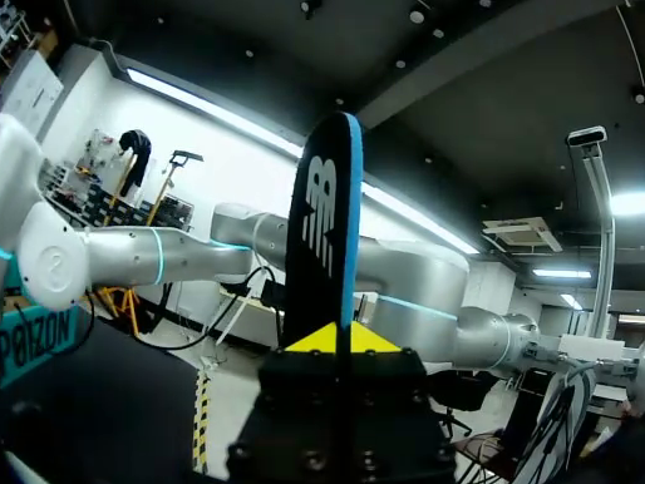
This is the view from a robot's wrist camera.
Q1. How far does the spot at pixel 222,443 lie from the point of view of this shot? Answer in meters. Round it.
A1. 1.2 metres

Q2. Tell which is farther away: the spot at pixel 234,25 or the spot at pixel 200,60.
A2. the spot at pixel 200,60

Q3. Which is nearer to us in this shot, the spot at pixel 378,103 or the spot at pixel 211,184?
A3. the spot at pixel 378,103

